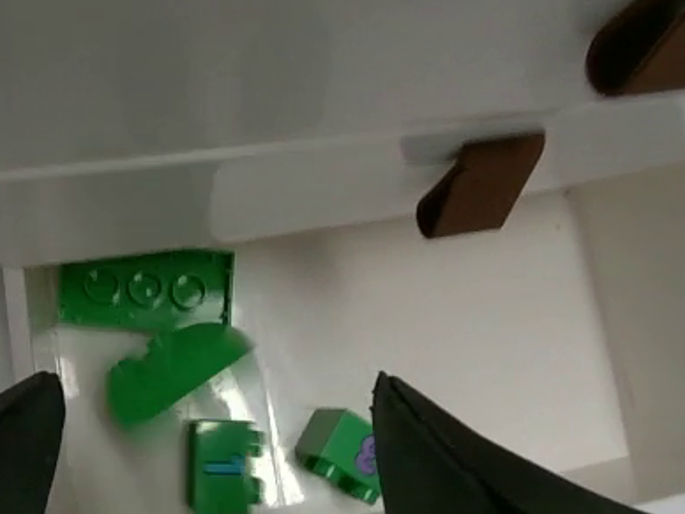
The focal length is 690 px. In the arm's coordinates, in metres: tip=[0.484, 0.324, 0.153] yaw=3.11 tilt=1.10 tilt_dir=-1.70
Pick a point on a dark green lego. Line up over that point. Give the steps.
Dark green lego: pixel (223, 490)
Going straight down, the gripper lands at: (170, 420)
Error right in the image ≈ 0.019 m
Error up in the image ≈ -0.026 m
Image right, in the arm's axes = (cos(yaw), sin(yaw)) = (cos(3.11), sin(3.11)) = (-1.000, 0.032)
Image up, in the arm's axes = (-sin(yaw), cos(yaw)) = (-0.032, -1.000)
Move = error right × image right + error up × image up = 0.019 × (-1.000, 0.032) + (-0.026) × (-0.032, -1.000) = (-0.018, 0.027) m
New position = tip + move = (0.484, 0.324) + (-0.018, 0.027) = (0.466, 0.351) m
Distance to move = √((-0.018)² + 0.027²) = 0.032 m
Lined up already (within 0.02 m)? 0.032 ≥ 0.02, so no
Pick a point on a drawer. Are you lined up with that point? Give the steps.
Drawer: pixel (572, 331)
Going straight down, the gripper lands at: (170, 420)
Error right in the image ≈ 0.174 m
Error up in the image ≈ 0.040 m
Image right, in the arm's axes = (cos(yaw), sin(yaw)) = (cos(3.11), sin(3.11)) = (-1.000, 0.032)
Image up, in the arm's axes = (-sin(yaw), cos(yaw)) = (-0.032, -1.000)
Move = error right × image right + error up × image up = 0.174 × (-1.000, 0.032) + 0.040 × (-0.032, -1.000) = (-0.175, -0.034) m
New position = tip + move = (0.484, 0.324) + (-0.175, -0.034) = (0.309, 0.290) m
Distance to move = √((-0.175)² + (-0.034)²) = 0.178 m
Lined up (within 0.02 m)? 0.178 ≥ 0.02, so no
